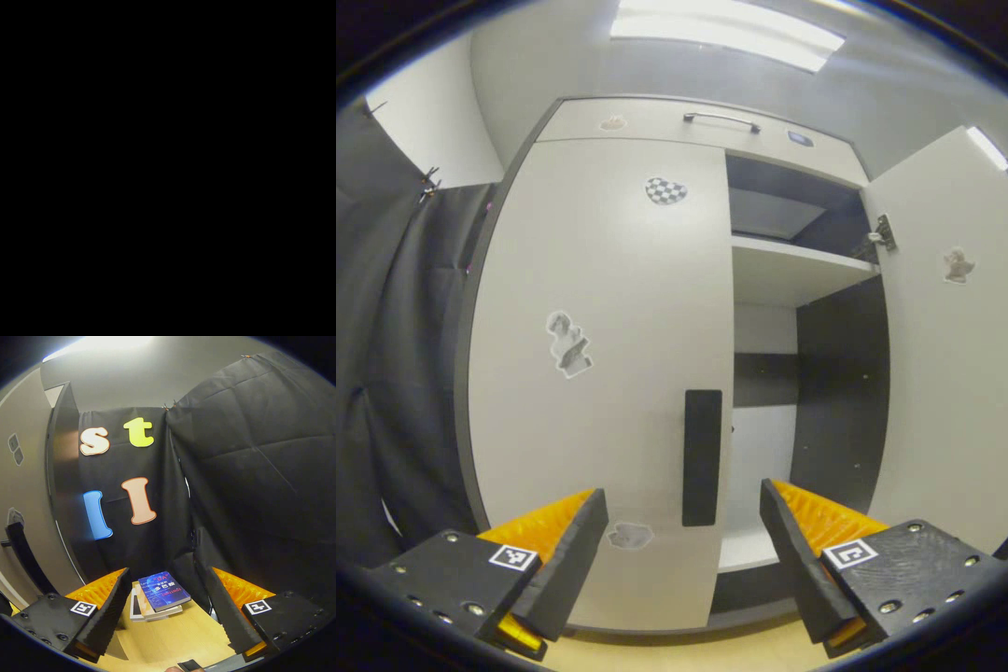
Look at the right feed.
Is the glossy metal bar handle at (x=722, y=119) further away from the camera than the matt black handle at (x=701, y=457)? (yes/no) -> Yes.
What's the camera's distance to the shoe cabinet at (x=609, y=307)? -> 26.8cm.
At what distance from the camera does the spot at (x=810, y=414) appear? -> 52.9cm.
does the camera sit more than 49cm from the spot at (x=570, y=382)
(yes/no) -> No.
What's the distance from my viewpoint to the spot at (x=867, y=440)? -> 36.2cm.
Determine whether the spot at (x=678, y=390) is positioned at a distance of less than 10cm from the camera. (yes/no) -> No.
